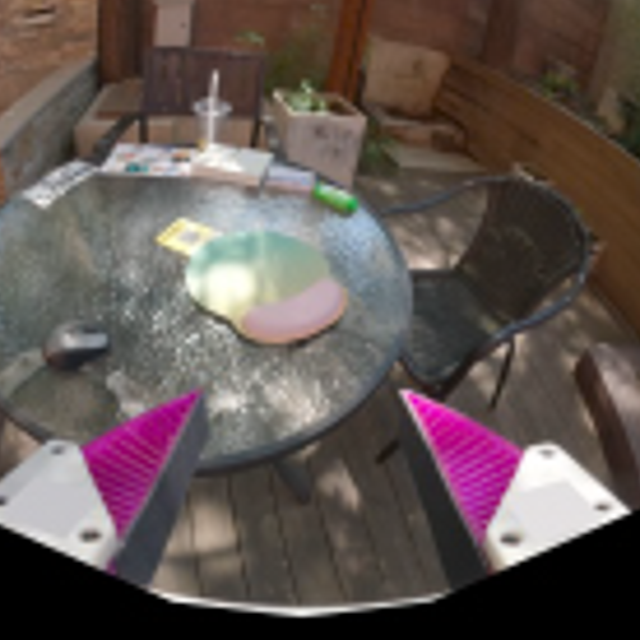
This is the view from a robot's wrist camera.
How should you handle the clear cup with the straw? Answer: Grip it gently around its sides and keep it upright so that nothing inside spills.
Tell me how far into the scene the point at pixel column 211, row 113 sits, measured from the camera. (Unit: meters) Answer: about 0.80 meters
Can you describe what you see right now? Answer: I see an outdoor patio table with a mouse pad, a dark computer mouse, a clear cup with a straw and some papers on it, with chairs around it on a wooden deck.
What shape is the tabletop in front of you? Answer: The tabletop is round.
